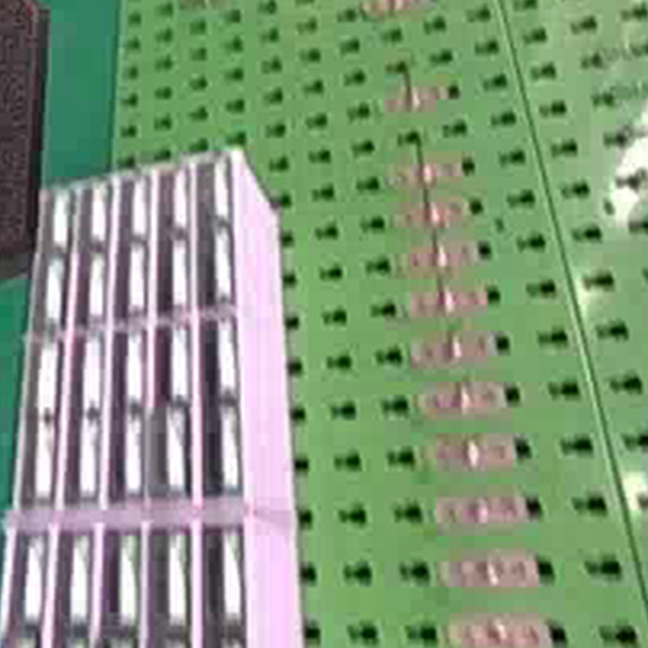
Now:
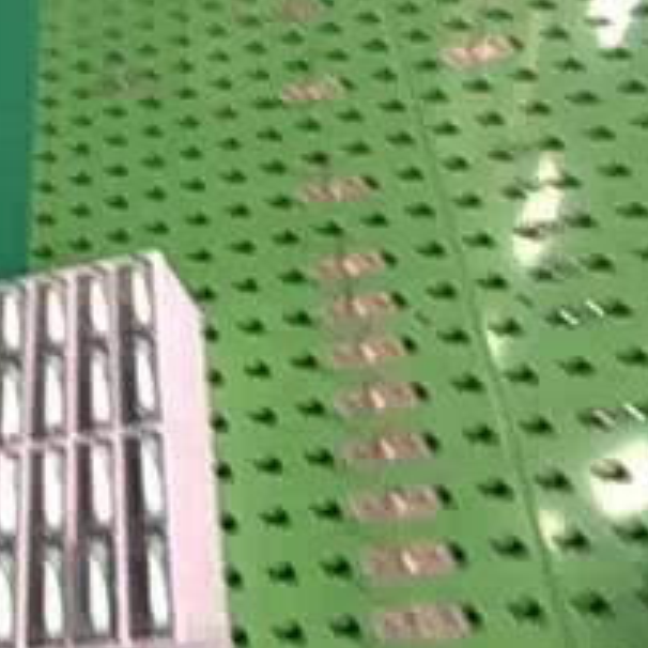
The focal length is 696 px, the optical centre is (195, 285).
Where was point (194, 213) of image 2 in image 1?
[273, 123]
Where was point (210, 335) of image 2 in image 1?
[286, 240]
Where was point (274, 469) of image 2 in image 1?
[344, 367]
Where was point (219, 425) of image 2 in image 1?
[293, 323]
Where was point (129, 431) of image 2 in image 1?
[207, 313]
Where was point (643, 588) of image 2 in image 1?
out of view
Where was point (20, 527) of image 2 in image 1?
[104, 398]
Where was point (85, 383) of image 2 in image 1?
[166, 271]
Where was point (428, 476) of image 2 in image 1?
[497, 375]
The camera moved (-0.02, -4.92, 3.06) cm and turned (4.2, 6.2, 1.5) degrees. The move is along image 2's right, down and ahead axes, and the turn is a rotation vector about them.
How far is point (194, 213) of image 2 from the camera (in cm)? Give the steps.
Same point in image 1: (273, 123)
Lens distortion: small
Without the rotation = (273, 123) rotated by (-4.2, -6.2, -1.5) degrees = (193, 176)
Parallax in y = 176 - 213 = -37 px
Pixels from centre = 176 - 285 = -109 px
Depth = (focal length * move down - pixels from centre * move ahead) / parallax = (696 * (-4.92) - (-109) * 3.06) / (-37) = (-3424.32 - (-333.54)) / (-37) = -3090.78 / (-37) = 83.5 cm
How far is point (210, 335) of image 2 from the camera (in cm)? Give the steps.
Same point in image 1: (286, 240)
Lens distortion: small
Without the rotation = (286, 240) rotated by (-4.2, -6.2, -1.5) degrees = (210, 290)
Parallax in y = 290 - 335 = -45 px
Pixels from centre = 290 - 285 = 5 px
Depth = (focal length * move down - pixels from centre * move ahead) / parallax = (696 * (-4.92) - 5 * 3.06) / (-45) = (-3424.32 - 15.3) / (-45) = -3439.62 / (-45) = 76.4 cm
